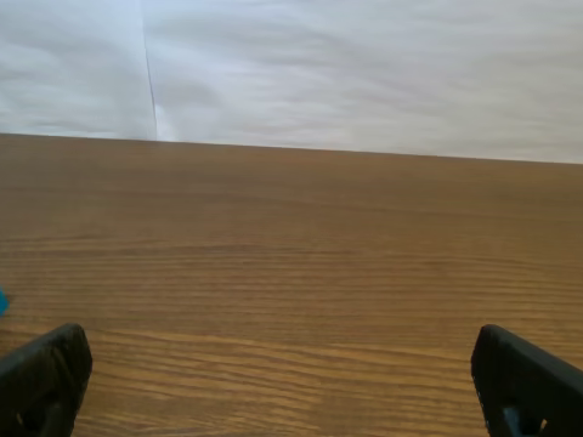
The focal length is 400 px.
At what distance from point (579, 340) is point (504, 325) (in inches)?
2.26

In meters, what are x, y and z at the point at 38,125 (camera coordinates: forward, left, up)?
(0.636, 0.414, 0.152)

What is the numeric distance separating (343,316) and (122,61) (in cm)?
49.1

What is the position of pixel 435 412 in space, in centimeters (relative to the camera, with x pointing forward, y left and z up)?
(26.5, -9.6, -12.9)

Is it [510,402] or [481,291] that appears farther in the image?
[481,291]

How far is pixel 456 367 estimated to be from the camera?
297mm

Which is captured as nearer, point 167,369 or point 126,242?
point 167,369

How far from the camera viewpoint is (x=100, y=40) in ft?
1.842

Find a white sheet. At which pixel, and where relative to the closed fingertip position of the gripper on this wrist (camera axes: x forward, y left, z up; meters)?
(380,73), offset (0.474, -0.130, 0.239)

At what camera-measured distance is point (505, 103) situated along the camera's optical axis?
0.588m

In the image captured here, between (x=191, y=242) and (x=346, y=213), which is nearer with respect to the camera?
(x=191, y=242)

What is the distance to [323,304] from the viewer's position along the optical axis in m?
0.347

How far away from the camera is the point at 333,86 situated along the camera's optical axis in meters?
0.586

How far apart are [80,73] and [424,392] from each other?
615 mm

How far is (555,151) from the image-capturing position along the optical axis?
2.052ft

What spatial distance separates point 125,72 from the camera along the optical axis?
1.919ft

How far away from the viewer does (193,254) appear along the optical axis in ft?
1.312

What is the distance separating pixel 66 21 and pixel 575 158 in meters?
0.785
